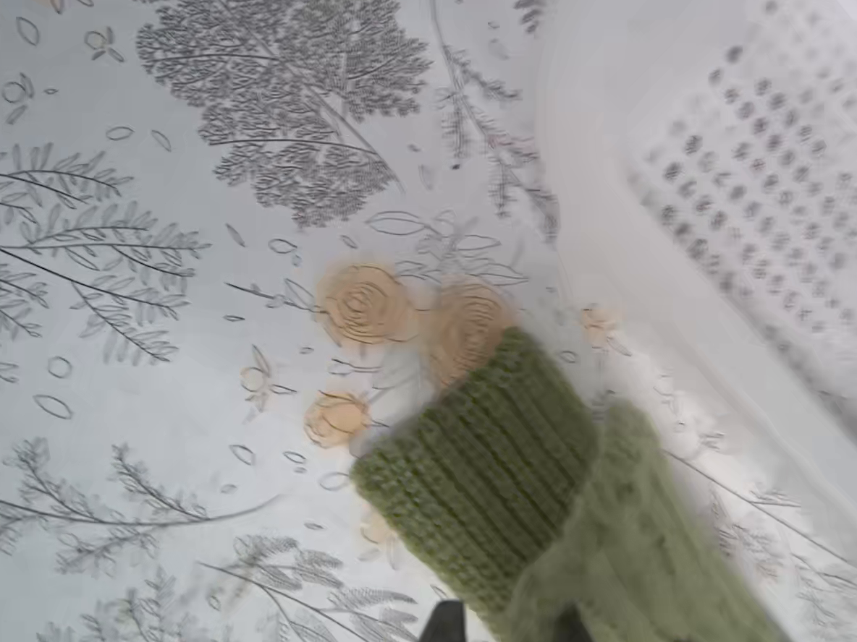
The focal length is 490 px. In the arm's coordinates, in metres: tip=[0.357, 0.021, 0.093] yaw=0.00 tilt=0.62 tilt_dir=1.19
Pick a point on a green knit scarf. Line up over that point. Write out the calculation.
Green knit scarf: at (495, 531)
Spot straight below the gripper: (438, 514)
Offset right in the image ~ 0.020 m
Offset up in the image ~ -0.006 m
Image right, in the arm's axes = (cos(yaw), sin(yaw)) = (cos(0.00), sin(0.00)) = (1.000, 0.000)
Image up, in the arm's axes = (-sin(yaw), cos(yaw)) = (0.000, 1.000)
Move = offset right * image right + offset up * image up = 0.020 * (1.000, 0.000) + (-0.006) * (0.000, 1.000) = (0.020, -0.006) m
Goal = tip + move = (0.357, 0.021) + (0.020, -0.006) = (0.377, 0.015) m
Length of the move = sqrt(0.020**2 + (-0.006)**2) = 0.021 m
Lined up to begin with (within 0.02 m)? 0.021 >= 0.02, so no
